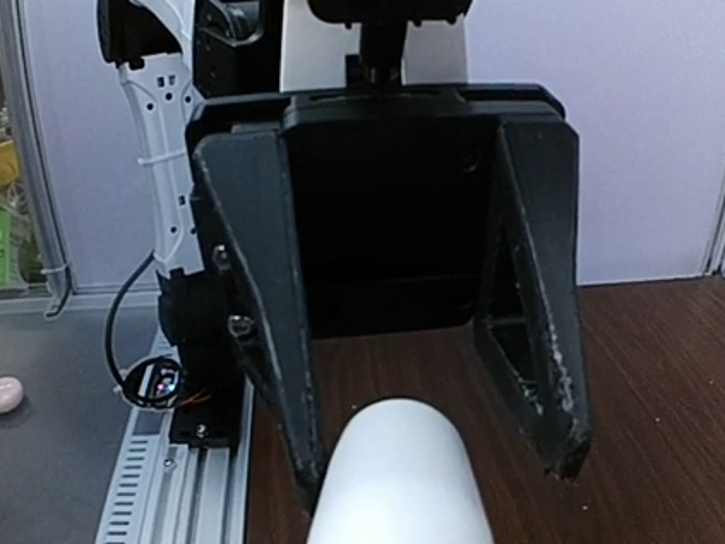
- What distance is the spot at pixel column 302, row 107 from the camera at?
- 13.6 centimeters
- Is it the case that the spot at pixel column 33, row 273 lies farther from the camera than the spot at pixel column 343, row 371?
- Yes
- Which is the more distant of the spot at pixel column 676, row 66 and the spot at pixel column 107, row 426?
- The spot at pixel column 676, row 66
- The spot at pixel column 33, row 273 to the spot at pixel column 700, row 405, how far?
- 89.8 centimeters
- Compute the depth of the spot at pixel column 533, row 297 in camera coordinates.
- 10.6 centimeters
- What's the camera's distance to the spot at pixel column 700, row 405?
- 54.8 centimeters
